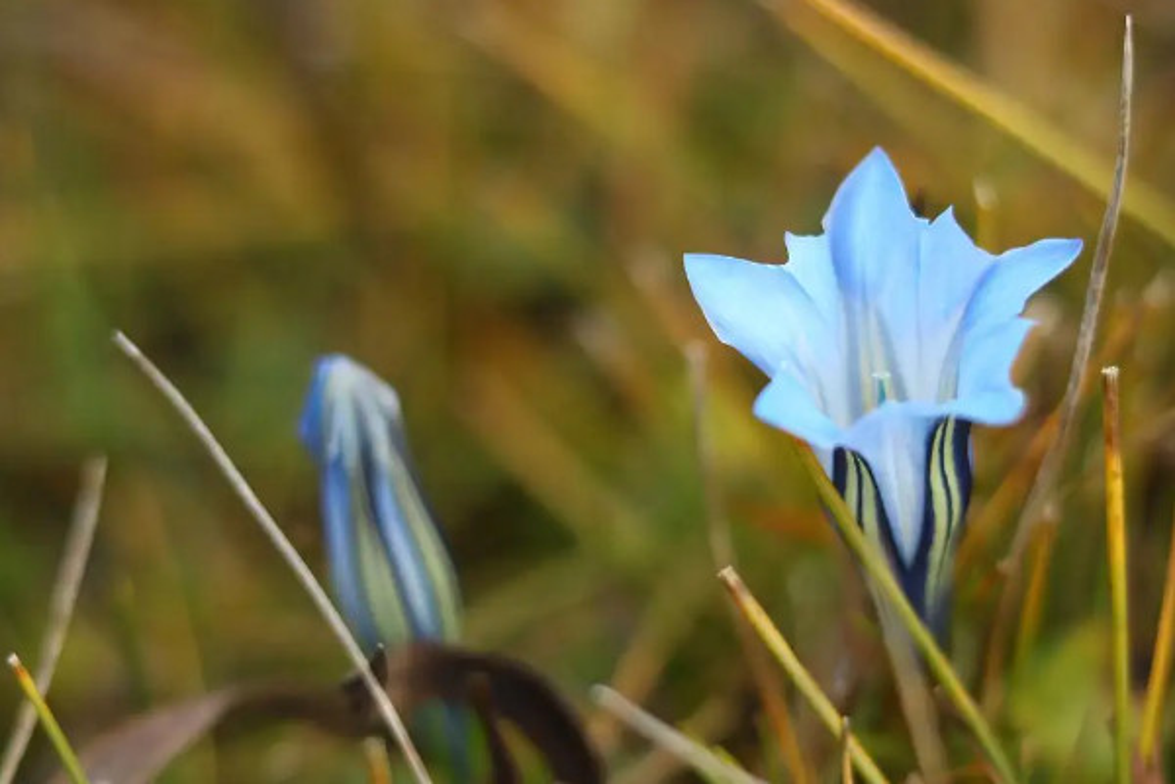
How wide must the gripper open to fit around the blue-tipped bud located at 375,512 in mm?
about 10mm
Find the true width of the pale blue petal located at 876,277. Answer in mm.
about 7mm
For a 50mm opening, is the striped flower tube located at 886,357 narrow enough?
yes
Need to know how long the pale blue petal located at 876,277 is before moving on. Answer in mm.
about 23mm
depth of the pale blue petal located at 876,277
Answer in mm.
about 213mm
Can you estimate how far the blue-tipped bud located at 375,512 is from the striped flower tube located at 886,357 in mm?
about 55mm
